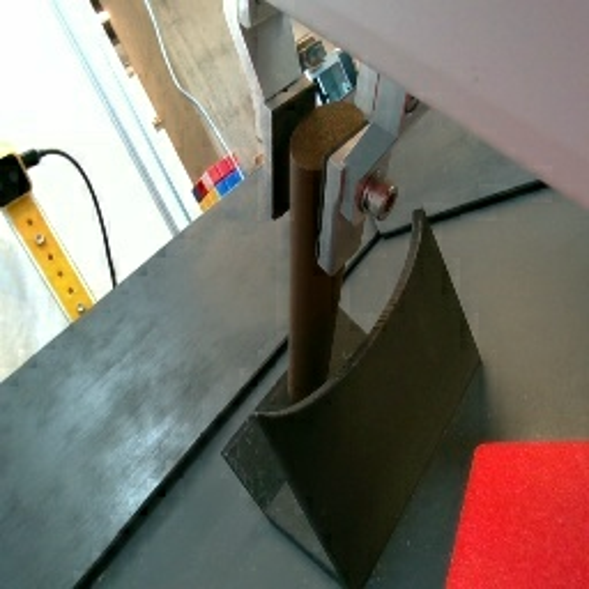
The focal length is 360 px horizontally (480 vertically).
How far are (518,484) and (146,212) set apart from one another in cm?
55.5

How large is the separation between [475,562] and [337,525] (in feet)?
0.245

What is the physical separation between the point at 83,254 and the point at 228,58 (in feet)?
9.462

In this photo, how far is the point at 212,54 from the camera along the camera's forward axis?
294.5 centimetres

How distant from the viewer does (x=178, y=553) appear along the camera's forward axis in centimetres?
25.0

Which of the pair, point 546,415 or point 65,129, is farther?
point 65,129

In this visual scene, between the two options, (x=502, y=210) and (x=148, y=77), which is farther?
(x=148, y=77)

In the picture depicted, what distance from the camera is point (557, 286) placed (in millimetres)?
206

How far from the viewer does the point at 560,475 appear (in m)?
0.082

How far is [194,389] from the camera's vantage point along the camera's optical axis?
36.9cm

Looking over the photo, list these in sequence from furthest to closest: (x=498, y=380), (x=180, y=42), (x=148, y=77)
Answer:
(x=148, y=77), (x=180, y=42), (x=498, y=380)

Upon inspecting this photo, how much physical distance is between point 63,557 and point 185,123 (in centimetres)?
334.2

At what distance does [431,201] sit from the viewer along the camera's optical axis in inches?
15.70

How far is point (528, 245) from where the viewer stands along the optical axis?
25.4cm

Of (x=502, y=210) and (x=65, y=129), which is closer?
(x=502, y=210)

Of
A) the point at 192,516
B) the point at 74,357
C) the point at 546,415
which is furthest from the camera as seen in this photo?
the point at 74,357

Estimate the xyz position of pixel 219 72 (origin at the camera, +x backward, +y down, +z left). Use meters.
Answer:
(-2.961, -1.393, 0.562)

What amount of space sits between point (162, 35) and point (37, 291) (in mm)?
2842

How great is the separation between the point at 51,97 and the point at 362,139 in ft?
1.833

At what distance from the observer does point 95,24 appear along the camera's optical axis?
511mm

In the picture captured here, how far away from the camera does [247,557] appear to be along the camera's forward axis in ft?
0.673

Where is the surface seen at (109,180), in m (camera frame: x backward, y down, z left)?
(-0.531, -0.130, 0.264)

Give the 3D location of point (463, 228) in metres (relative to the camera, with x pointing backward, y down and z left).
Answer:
(-0.340, -0.049, -0.167)
